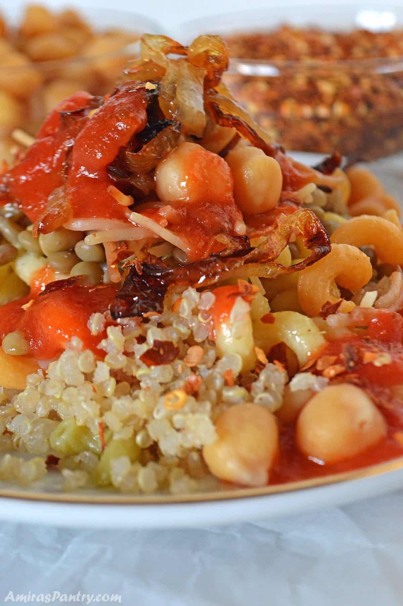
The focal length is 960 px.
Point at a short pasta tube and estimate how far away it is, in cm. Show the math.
Location: (233, 325)
Endpoints: (222, 286), (244, 369)
Apparent span = sqrt((244 - 222)**2 + (369 - 286)**2) = 86 px
Actual span ~ 1.2 cm
Distance = focal length * actual span / apparent span = 960 * 1.2 / 86 = 13.4 cm
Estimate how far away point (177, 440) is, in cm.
12.5
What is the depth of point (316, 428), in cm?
12.4
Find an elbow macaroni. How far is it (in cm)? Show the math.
Location: (332, 274)
Endpoints: (300, 304), (393, 226)
Apparent span = sqrt((393 - 300)**2 + (304 - 226)**2) = 121 px
Actual span ~ 1.8 cm
Distance = focal length * actual span / apparent span = 960 * 1.8 / 121 = 14.3 cm
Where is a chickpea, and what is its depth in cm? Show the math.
Location: (339, 424)
Endpoints: (296, 437), (378, 411)
Apparent span = sqrt((378 - 296)**2 + (437 - 411)**2) = 86 px
Actual span ~ 1.1 cm
Distance = focal length * actual span / apparent span = 960 * 1.1 / 86 = 12.3 cm
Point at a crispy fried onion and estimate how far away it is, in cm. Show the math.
Location: (219, 267)
Endpoints: (112, 304), (326, 233)
Apparent span = sqrt((326 - 112)**2 + (304 - 233)**2) = 225 px
Actual span ~ 3.2 cm
Distance = focal length * actual span / apparent span = 960 * 3.2 / 225 = 13.7 cm
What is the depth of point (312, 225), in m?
0.144
